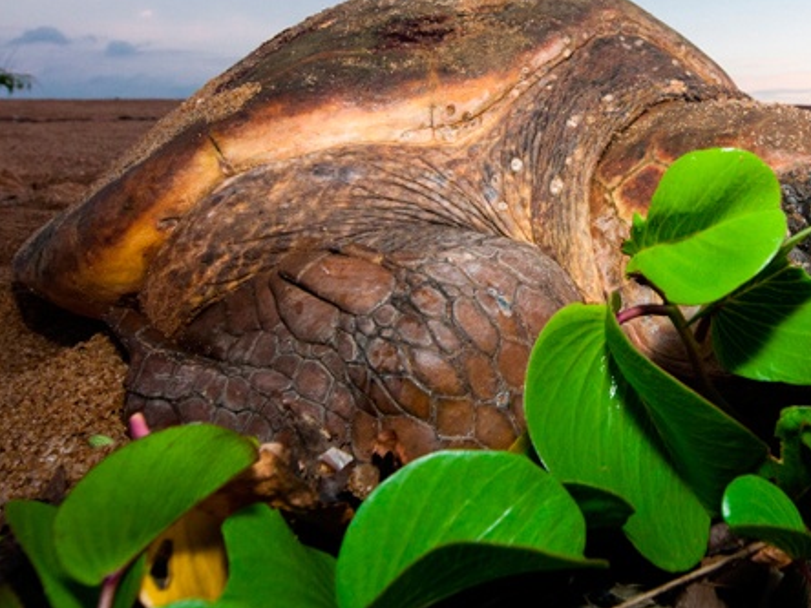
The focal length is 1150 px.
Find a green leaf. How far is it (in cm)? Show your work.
Location: (609, 437)
Endpoints: (543, 329), (689, 566)
Apparent size = √((689 - 543)² + (566 - 329)²) = 278 px
True size ≈ 8.0 cm
Distance = focal length · true size / apparent size = 1150 · 8.0 / 278 = 33.1 cm
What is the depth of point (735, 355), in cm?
34.9
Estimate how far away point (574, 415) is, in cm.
32.5
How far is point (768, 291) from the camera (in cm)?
34.6
